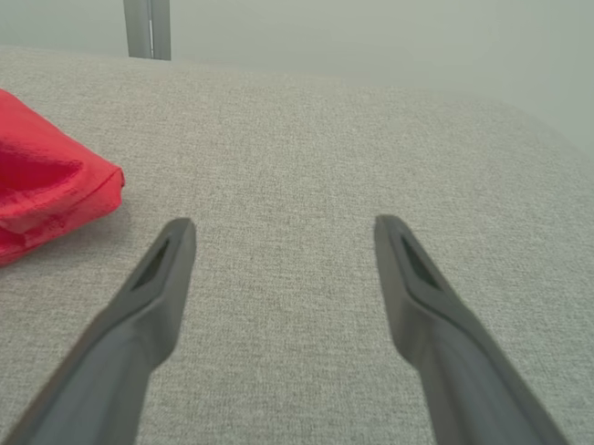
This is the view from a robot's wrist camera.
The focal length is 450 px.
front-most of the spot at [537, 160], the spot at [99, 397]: the spot at [99, 397]
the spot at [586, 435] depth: 203 millimetres
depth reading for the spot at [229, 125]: 332 millimetres
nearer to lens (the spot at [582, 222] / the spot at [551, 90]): the spot at [582, 222]
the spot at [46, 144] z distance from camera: 188 millimetres
